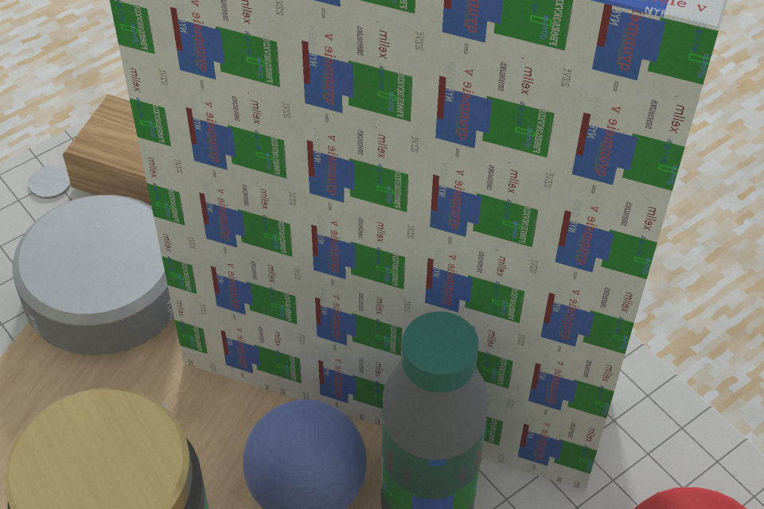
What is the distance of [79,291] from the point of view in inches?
24.98

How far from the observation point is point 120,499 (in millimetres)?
444

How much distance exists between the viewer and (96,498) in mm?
444

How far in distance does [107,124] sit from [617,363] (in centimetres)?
33.5

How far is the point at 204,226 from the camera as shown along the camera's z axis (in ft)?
1.80

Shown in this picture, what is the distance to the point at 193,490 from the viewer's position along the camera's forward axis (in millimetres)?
466

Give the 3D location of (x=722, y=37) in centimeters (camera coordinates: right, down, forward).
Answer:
(46.1, -29.4, 172.8)

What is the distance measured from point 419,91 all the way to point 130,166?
0.29 meters

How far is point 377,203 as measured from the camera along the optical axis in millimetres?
496

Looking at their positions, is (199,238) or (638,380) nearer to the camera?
(199,238)

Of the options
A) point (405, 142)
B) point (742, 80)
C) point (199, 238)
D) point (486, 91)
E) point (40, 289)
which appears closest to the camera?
point (486, 91)

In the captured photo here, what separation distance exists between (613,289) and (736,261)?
1.05 metres

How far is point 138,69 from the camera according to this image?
19.10 inches

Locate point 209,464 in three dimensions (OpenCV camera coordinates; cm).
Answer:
(-8.3, 10.1, 61.5)

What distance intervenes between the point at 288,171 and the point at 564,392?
156 mm

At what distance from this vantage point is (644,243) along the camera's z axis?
46.1cm

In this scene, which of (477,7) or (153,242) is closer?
(477,7)
